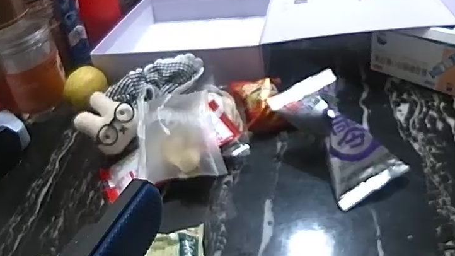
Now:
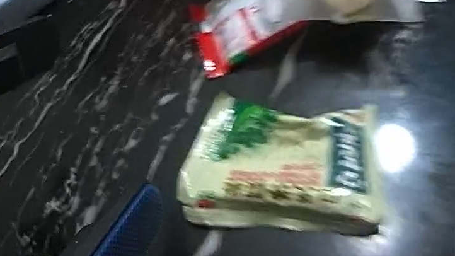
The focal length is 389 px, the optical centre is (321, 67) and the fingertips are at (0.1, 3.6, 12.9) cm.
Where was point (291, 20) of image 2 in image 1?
[154, 180]
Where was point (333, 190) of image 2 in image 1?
out of view
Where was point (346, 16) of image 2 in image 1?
[186, 174]
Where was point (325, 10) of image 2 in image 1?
[174, 171]
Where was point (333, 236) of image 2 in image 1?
out of view
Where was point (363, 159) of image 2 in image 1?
[196, 254]
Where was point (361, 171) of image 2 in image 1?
out of view
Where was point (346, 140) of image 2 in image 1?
[187, 244]
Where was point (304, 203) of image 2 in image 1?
out of view
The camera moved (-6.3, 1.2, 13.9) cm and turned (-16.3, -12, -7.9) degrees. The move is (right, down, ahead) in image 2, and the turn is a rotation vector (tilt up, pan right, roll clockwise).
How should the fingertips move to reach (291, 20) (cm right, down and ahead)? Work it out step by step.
Match in image 1: (154, 180)
Lens distortion: too large to triangulate
Depth ≈ 18.1 cm
Right of the camera = (x - centre x) × depth / focal length = (291 - 321) × 18.1 / 389 = -1.4 cm
Down from the camera = (y - centre y) × depth / focal length = (20 - 67) × 18.1 / 389 = -2.2 cm
Offset = (right, down, depth) - fingertips = (-1.4, -2.2, 18.1) - (0.1, 3.6, 12.9) = (-1.5, -5.8, 5.2) cm
Between the fingers? no
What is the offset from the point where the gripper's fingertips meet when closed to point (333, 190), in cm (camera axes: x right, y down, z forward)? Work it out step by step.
Match in image 1: out of view, so can't triangulate
Depth ≈ 13.7 cm
Right of the camera ≈ 0.4 cm
Down from the camera ≈ 4.5 cm
Offset = (right, down, depth) - fingertips = (0.4, 4.5, 13.7) - (0.1, 3.6, 12.9) = (0.3, 0.9, 0.8) cm
Between the fingers? maybe
